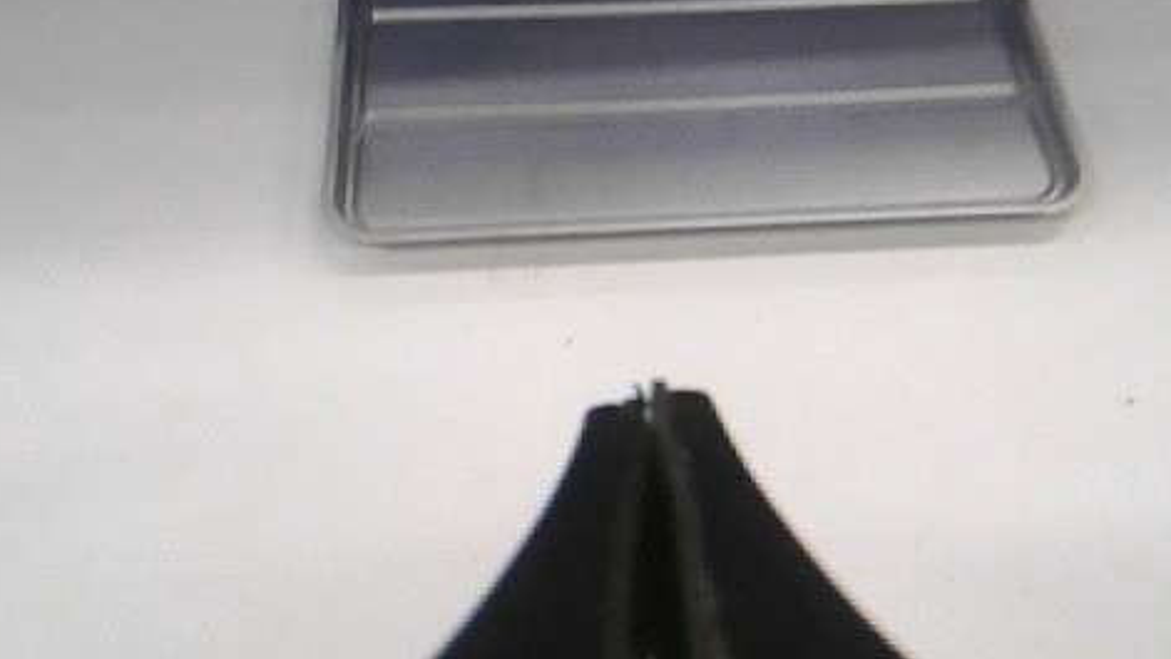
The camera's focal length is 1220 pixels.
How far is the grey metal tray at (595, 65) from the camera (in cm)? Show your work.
Physical span ≈ 23.4 cm
Opposite edges: (338, 75), (1043, 53)
Apparent span = √((1043 - 338)² + (75 - 53)²) = 705 px
Distance from the camera = focal length × physical span / apparent span = 1220 × 23.4 / 705 = 40.5 cm
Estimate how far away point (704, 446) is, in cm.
10.0
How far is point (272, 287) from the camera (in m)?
0.361
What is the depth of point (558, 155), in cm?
38.8
